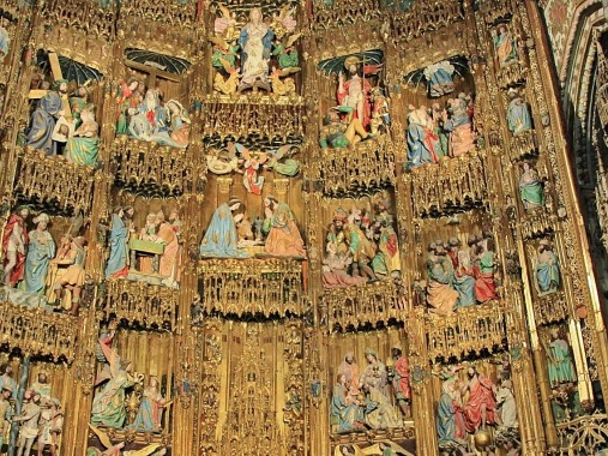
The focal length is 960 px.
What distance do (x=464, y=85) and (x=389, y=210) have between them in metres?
3.12

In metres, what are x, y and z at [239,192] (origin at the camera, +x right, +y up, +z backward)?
(-1.32, 0.72, -19.52)

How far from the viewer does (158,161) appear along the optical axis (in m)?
19.1

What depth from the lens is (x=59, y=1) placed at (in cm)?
1976

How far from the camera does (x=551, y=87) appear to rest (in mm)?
17673

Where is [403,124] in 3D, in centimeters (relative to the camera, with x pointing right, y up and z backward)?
(200, 208, -1946)

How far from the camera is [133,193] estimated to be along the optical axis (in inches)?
743

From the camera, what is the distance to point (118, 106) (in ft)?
63.7

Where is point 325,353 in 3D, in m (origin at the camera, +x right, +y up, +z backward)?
(0.39, -2.29, -17.42)

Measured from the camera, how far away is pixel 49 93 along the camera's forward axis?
18.9 meters

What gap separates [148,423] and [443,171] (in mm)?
7213

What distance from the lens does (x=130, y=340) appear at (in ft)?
57.0

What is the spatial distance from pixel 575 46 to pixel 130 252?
894cm

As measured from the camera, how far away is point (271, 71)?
20941mm

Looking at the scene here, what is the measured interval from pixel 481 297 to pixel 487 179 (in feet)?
7.43

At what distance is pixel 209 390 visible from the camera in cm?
1710

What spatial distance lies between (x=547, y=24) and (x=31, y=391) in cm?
1167

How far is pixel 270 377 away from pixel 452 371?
3.31 m
